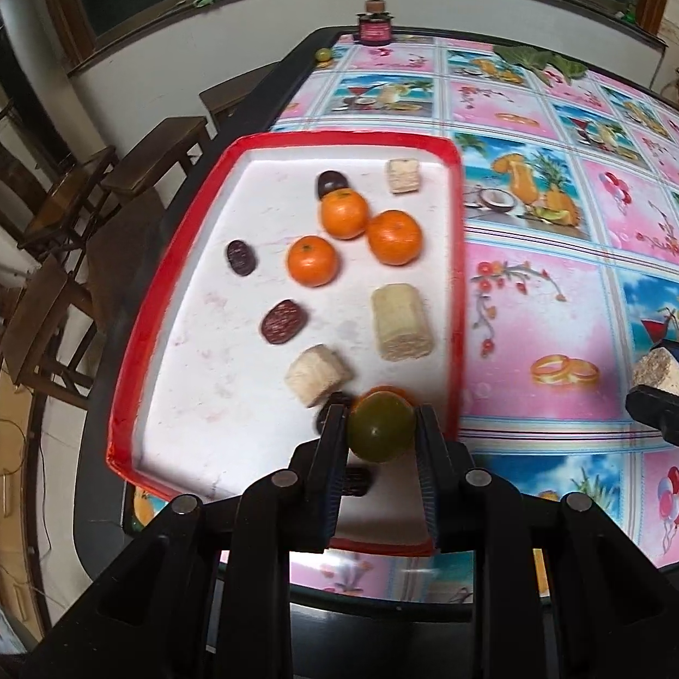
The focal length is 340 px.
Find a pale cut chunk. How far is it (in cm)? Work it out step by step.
Location: (404, 335)
Endpoints: (396, 283), (407, 358)
Size in the image = √((407 - 396)² + (358 - 283)²) = 76 px
Physical size ≈ 4.3 cm
Distance from the camera = focal length · physical size / size in the image = 340 · 4.3 / 76 = 19.2 cm
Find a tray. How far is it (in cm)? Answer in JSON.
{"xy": [204, 417], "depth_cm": 18.5}
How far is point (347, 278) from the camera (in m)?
0.22
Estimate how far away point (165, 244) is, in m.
0.25
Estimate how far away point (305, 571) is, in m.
0.15
